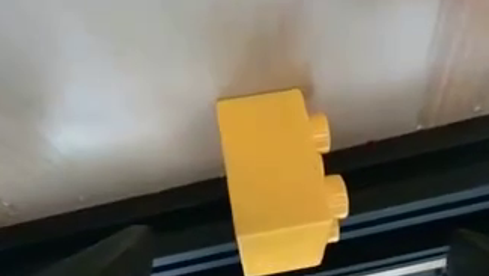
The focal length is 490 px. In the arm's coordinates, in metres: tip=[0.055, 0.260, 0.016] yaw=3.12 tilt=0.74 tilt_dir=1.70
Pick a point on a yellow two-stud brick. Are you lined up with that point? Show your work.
Yellow two-stud brick: pixel (280, 184)
Going straight down, the gripper lands at: (303, 246)
Gap right in the image ≈ -0.004 m
Gap up in the image ≈ 0.014 m
Image right, in the arm's axes = (cos(yaw), sin(yaw)) = (cos(3.12), sin(3.12)) = (-1.000, 0.022)
Image up, in the arm's axes = (-sin(yaw), cos(yaw)) = (-0.022, -1.000)
Move = gap right × image right + gap up × image up = -0.004 × (-1.000, 0.022) + 0.014 × (-0.022, -1.000) = (0.004, -0.014) m
Goal = tip + move = (0.055, 0.260) + (0.004, -0.014) = (0.059, 0.246) m
Length of the move = √(0.004² + (-0.014)²) = 0.015 m
Lined up (within 0.02 m)? 0.015 < 0.02, so yes
